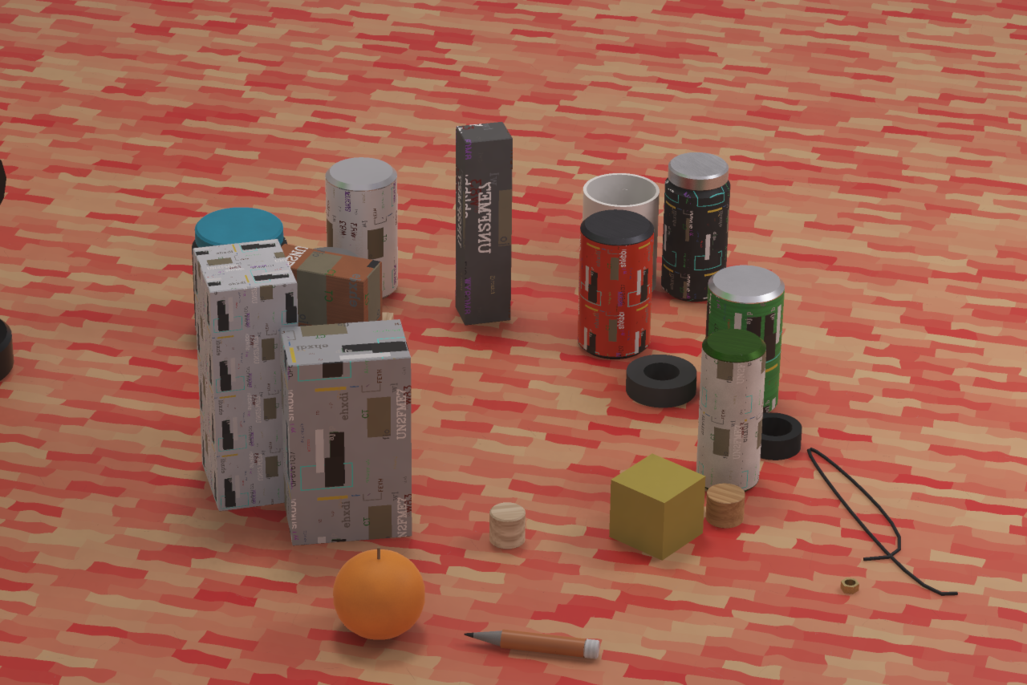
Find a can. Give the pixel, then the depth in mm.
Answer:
(615,284), 2771 mm

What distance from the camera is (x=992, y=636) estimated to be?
2432 mm

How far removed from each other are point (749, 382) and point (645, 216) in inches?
14.13

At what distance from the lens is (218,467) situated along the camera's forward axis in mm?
2558

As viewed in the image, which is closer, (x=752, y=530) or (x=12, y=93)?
(x=752, y=530)

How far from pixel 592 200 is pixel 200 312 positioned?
1.568 feet

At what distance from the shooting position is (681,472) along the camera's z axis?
2.54 m

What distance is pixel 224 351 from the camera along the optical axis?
2.51 m

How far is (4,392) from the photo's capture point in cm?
274.8

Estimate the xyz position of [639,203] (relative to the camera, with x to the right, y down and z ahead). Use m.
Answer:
(0.119, -0.131, 2.930)

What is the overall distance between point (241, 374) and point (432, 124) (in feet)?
2.55

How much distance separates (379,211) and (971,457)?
0.59m

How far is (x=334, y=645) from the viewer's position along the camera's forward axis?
241.2 centimetres

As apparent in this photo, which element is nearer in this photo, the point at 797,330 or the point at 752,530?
the point at 752,530

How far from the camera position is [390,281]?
2901mm

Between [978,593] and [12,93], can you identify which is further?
[12,93]

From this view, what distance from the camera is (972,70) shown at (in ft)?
11.10

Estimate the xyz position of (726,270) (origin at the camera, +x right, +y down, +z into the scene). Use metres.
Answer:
(0.185, -0.062, 2.703)
